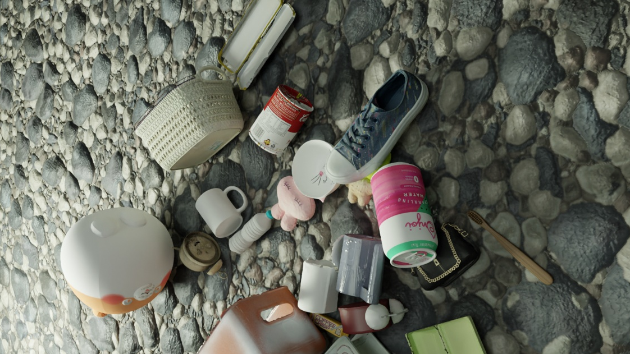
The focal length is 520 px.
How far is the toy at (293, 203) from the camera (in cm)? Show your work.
Endpoints: (278, 182), (311, 217)
True size ≈ 10.1 cm
Apparent size = √((311 − 278)² + (217 − 182)²) = 48 px
Distance = focal length × true size ÷ apparent size = 520 × 10.1 ÷ 48 = 109.4 cm
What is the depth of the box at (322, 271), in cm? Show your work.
Endpoints: (339, 236), (335, 311)
True size ≈ 14.7 cm
Apparent size = √((339 − 335)² + (311 − 236)²) = 75 px
Distance = focal length × true size ÷ apparent size = 520 × 14.7 ÷ 75 = 101.9 cm
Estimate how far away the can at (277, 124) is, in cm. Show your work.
Endpoints: (299, 92), (260, 147)
True size ≈ 14.0 cm
Apparent size = √((299 − 260)² + (147 − 92)²) = 67 px
Distance = focal length × true size ÷ apparent size = 520 × 14.0 ÷ 67 = 108.7 cm
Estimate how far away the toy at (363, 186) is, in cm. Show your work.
Endpoints: (348, 190), (391, 159)
True size ≈ 9.9 cm
Apparent size = √((391 − 348)² + (190 − 159)²) = 53 px
Distance = focal length × true size ÷ apparent size = 520 × 9.9 ÷ 53 = 97.1 cm
